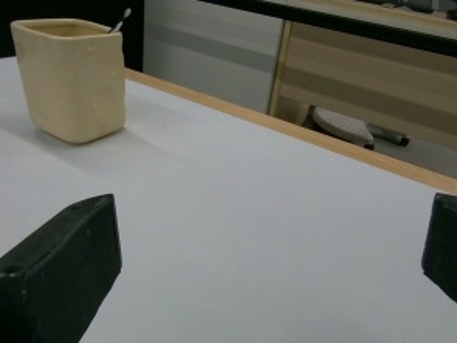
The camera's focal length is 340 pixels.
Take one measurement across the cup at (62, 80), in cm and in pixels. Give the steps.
True span ≈ 9.7 cm
Edge pixels: (24, 83), (123, 77)
Span in pixels = √((123 - 24)² + (83 - 77)²) = 99 px
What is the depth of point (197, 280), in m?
0.230
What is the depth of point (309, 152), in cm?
42.0
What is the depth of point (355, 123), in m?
2.013
